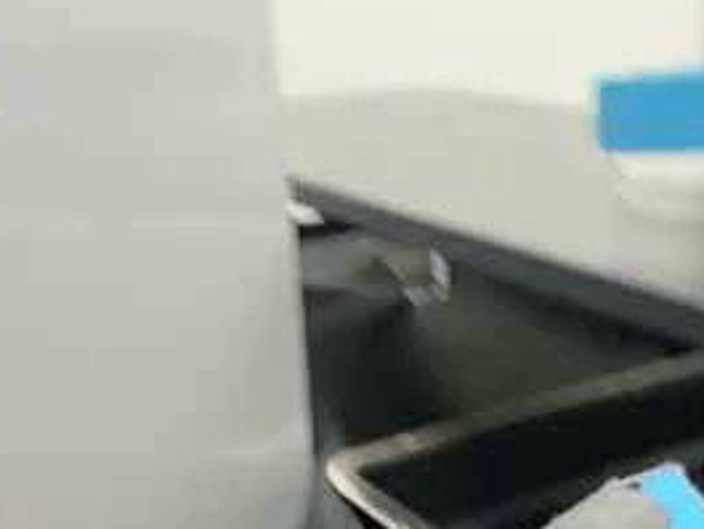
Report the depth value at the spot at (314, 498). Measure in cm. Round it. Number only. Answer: 46
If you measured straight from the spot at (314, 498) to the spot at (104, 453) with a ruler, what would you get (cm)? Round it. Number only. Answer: 9
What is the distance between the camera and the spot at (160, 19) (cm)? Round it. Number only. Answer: 41
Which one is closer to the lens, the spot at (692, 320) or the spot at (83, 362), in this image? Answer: spot at (692, 320)
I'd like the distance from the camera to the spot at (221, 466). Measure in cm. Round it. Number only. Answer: 44
